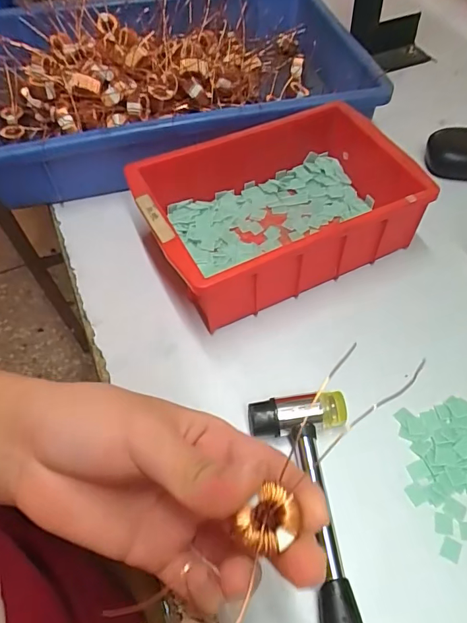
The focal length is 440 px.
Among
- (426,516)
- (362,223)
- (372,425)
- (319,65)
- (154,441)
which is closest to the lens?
(154,441)

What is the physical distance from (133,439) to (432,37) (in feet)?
1.95

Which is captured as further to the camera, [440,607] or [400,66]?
[400,66]

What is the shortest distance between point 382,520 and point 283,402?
0.09 metres

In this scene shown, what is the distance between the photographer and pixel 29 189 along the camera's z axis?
0.39 meters

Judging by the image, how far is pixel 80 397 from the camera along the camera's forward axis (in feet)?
0.60

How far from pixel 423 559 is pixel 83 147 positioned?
0.37m

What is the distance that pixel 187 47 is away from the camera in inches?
17.18

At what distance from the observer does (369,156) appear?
0.37m

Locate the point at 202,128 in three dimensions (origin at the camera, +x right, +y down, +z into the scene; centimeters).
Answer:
(-2.4, -15.0, 37.6)

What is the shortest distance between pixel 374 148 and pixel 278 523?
1.038 ft

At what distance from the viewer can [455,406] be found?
279mm

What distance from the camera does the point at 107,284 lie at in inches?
14.11

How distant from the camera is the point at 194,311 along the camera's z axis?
1.095ft

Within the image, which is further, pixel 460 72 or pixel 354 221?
pixel 460 72

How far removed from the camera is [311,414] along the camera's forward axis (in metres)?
0.27

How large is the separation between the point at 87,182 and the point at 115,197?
0.03m

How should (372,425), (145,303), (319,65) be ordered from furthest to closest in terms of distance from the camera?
1. (319,65)
2. (145,303)
3. (372,425)

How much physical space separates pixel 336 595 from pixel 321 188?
311mm

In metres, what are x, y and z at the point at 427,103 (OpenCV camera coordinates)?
(0.239, -0.253, 0.539)

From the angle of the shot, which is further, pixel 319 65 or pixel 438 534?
pixel 319 65

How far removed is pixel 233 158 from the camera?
36.7 centimetres

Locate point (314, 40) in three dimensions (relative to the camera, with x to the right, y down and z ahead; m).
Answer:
(0.091, -0.298, 0.500)
